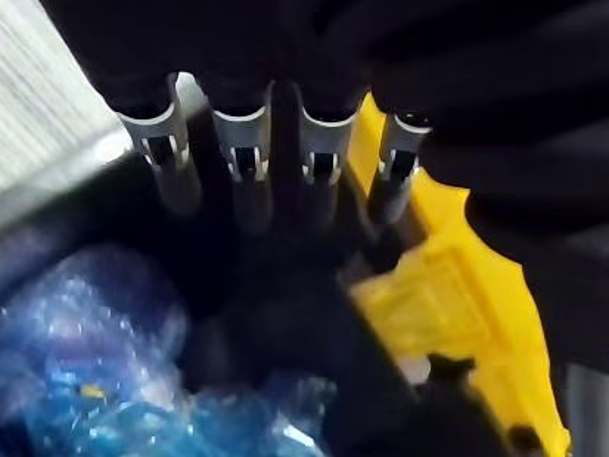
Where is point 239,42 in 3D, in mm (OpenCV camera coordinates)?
(-11, -31, 81)

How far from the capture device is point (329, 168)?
0.15m

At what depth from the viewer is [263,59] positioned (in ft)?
0.27

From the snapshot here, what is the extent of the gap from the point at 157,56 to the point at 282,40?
0.03 metres

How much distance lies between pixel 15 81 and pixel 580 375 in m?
0.59

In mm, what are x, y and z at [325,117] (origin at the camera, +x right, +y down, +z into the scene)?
(6, -28, 117)

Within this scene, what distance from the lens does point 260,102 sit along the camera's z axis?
0.13 metres

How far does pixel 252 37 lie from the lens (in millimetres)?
79

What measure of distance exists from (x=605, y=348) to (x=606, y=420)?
0.05m

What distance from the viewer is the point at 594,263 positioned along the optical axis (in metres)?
0.07

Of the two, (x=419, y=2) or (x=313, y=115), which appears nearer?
(x=419, y=2)

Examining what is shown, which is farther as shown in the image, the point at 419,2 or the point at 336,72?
the point at 336,72

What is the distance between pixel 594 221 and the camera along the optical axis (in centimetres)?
6.7

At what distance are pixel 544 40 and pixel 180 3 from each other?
56mm

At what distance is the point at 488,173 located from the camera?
73 millimetres

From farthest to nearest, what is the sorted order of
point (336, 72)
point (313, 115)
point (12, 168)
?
point (12, 168)
point (313, 115)
point (336, 72)

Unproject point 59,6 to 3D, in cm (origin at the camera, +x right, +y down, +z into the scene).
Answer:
(-3.8, -3.4, 7.9)

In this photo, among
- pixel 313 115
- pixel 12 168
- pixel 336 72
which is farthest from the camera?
pixel 12 168

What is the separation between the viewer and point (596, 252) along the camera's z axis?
66 mm

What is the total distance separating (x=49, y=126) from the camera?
1.735 ft

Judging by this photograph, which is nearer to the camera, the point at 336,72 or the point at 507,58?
the point at 507,58
